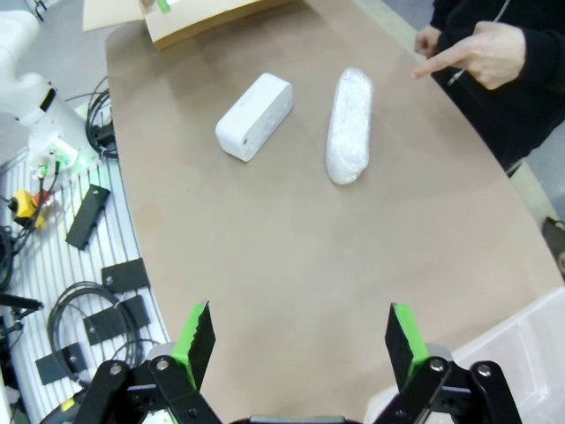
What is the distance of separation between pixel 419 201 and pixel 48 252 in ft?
2.602

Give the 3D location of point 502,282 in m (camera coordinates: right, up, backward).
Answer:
(0.333, -0.096, -0.397)

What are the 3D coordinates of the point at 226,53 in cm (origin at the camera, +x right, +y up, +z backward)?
(-11.5, 33.7, -58.8)

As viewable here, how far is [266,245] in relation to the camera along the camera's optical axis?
44.5cm

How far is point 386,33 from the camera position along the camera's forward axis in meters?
0.585

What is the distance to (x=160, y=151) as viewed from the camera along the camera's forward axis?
0.514m

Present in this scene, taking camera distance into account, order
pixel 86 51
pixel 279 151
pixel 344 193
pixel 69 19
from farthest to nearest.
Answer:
1. pixel 69 19
2. pixel 86 51
3. pixel 279 151
4. pixel 344 193

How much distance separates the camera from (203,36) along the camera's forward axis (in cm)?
61.6

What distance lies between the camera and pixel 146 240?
459 mm

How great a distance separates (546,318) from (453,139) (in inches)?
13.47

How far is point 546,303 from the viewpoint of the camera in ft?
1.215

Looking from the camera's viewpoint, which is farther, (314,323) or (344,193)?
(344,193)

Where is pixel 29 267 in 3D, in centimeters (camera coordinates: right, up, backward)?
(-63.0, -12.1, -61.1)

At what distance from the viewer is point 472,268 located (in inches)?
16.12

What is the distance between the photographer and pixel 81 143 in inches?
26.72

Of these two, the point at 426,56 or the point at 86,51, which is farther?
the point at 86,51

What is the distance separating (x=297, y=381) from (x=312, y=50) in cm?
57.9

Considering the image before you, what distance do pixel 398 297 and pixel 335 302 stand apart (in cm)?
8.8

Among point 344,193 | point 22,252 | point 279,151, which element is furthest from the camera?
point 22,252

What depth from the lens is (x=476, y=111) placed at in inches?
22.66

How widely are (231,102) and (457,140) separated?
0.403 m

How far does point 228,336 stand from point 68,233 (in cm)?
48.1
